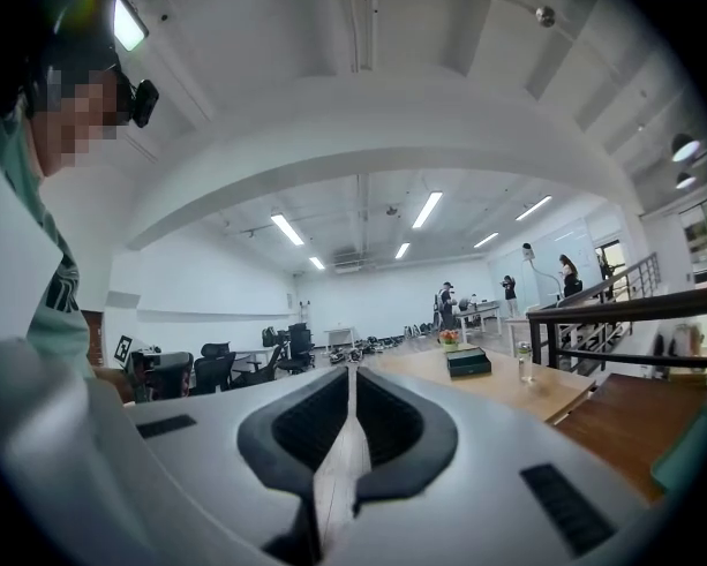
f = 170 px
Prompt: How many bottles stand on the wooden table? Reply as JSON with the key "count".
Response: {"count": 1}

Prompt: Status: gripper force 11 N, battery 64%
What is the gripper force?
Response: 11 N

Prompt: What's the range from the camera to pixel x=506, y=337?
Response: 3.26 m

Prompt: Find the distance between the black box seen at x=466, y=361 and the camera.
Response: 0.93 m

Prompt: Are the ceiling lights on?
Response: Yes, the ceiling lights are on.

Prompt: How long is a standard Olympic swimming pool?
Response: 50 metres

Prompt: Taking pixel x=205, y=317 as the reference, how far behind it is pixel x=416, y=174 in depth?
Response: 0.57 m

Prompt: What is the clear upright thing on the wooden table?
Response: A bottle

